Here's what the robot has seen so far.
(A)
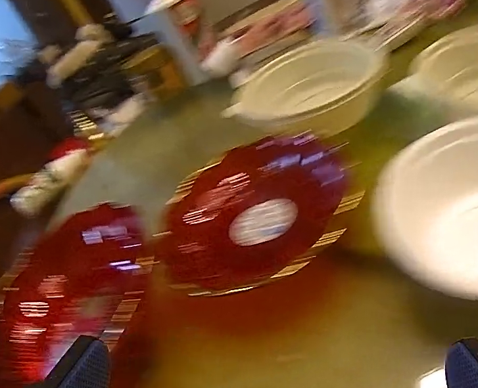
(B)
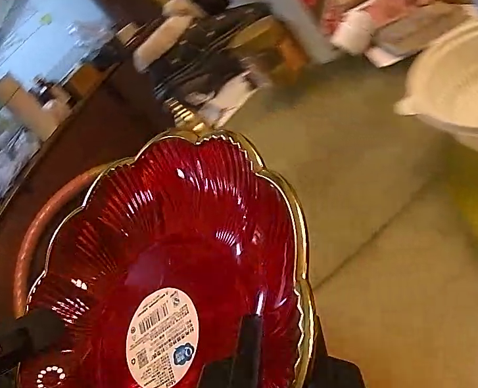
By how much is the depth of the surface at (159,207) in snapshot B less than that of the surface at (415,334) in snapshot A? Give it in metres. 0.042 meters
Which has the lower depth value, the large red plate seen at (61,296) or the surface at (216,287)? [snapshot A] the surface at (216,287)
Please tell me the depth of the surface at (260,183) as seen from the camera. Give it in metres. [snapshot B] around 0.144 meters
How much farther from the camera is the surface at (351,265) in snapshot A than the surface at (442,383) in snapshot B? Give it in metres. 0.088 meters
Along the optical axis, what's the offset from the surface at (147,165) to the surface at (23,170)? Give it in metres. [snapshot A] around 0.763 meters
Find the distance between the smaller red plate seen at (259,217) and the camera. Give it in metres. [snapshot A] around 0.327 meters
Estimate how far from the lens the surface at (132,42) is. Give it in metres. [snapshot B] around 1.446 meters
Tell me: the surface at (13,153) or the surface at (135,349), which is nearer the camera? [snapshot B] the surface at (135,349)
